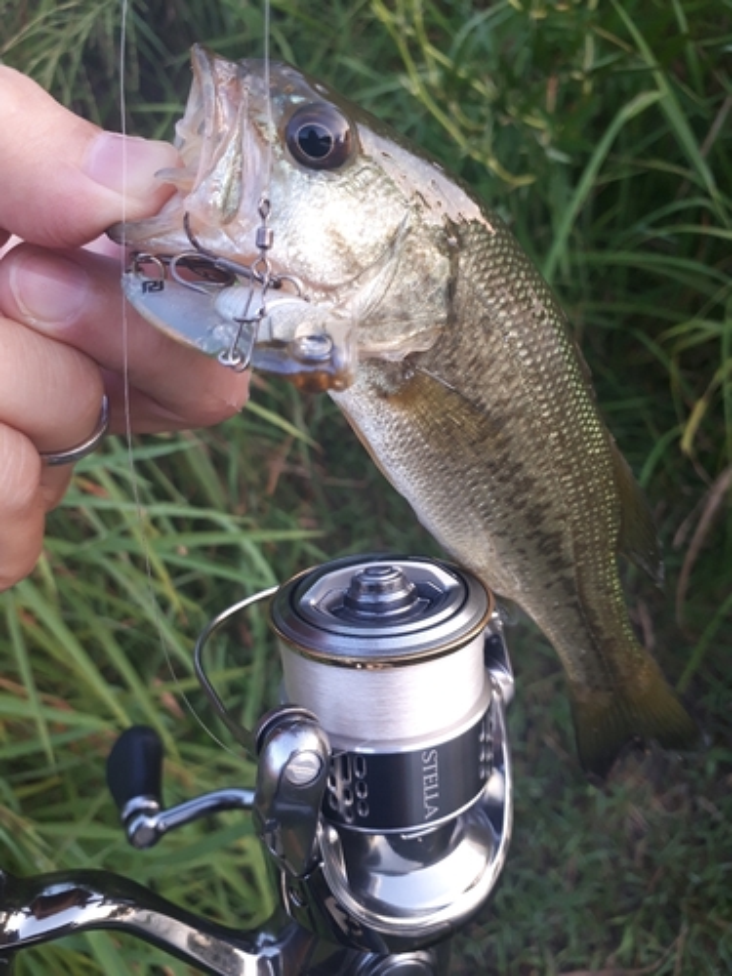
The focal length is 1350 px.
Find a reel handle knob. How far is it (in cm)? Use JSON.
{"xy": [135, 770], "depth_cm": 29.0}
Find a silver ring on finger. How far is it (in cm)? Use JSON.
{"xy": [82, 446], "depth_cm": 29.5}
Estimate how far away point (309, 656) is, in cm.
25.2
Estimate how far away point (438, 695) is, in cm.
25.7
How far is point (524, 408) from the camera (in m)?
0.28
